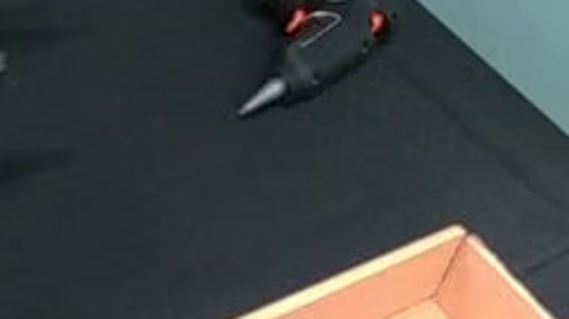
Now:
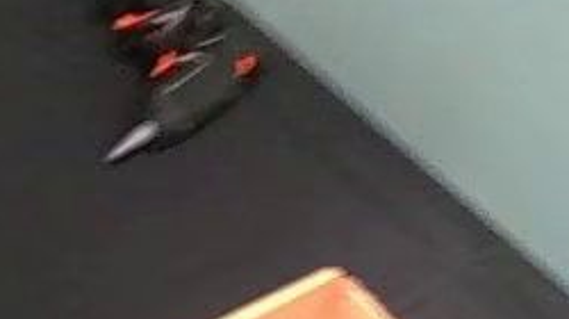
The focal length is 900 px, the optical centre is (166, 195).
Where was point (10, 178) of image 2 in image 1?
[146, 130]
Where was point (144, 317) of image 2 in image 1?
[271, 267]
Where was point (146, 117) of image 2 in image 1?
[279, 72]
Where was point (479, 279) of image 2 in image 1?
out of view
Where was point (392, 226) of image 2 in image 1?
[519, 188]
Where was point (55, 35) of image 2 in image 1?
out of view
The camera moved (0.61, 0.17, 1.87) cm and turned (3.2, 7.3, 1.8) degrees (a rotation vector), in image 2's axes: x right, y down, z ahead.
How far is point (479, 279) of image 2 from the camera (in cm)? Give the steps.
Same point in image 1: out of view, so can't triangulate
Estimated depth ≈ 41.0 cm
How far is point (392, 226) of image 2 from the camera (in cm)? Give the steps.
Same point in image 1: (519, 188)
Lens distortion: small
With the camera's turn undone = (519, 188) rotated by (-3.2, -7.3, -1.8) degrees = (393, 229)
Parallax in y = 229 - 226 = 3 px, too small to triangulate
Estimated depth ≈ 42.6 cm
